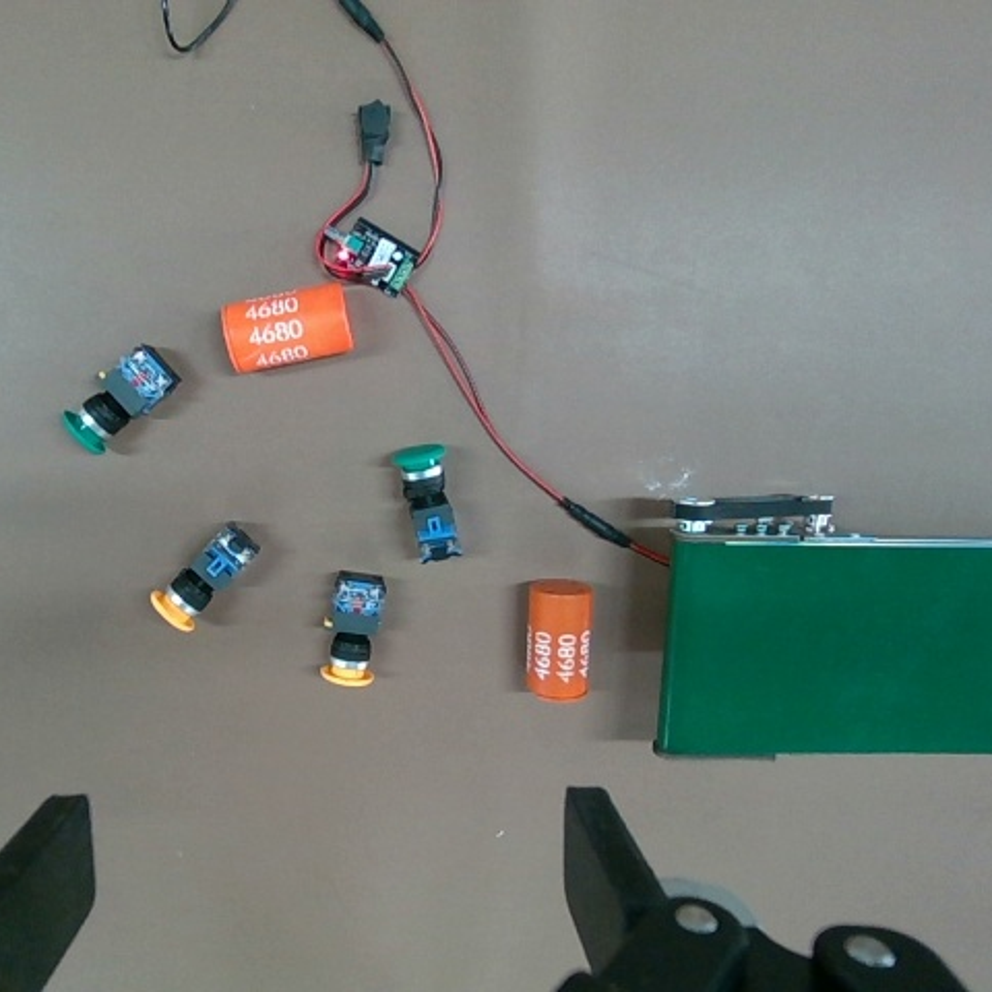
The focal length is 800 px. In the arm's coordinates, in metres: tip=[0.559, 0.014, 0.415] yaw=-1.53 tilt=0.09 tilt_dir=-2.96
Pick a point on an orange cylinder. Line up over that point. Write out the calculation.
Orange cylinder: at (302, 325)
Going straight down, the gripper lands at: (363, 487)
Offset right in the picture ~ -0.036 m
Offset up in the picture ~ 0.115 m
Picture right, in the arm's axes = (cos(yaw), sin(yaw)) = (cos(-1.53), sin(-1.53)) = (0.041, -0.999)
Picture up, in the arm's axes = (-sin(yaw), cos(yaw)) = (0.999, 0.041)
Move = offset right * picture right + offset up * picture up = -0.036 * (0.041, -0.999) + 0.115 * (0.999, 0.041) = (0.113, 0.041) m
New position = tip + move = (0.559, 0.014) + (0.113, 0.041) = (0.672, 0.055) m
Distance to move = sqrt(0.113**2 + 0.041**2) = 0.120 m
Lined up before moving (within 0.02 m)? 0.120 >= 0.02, so no
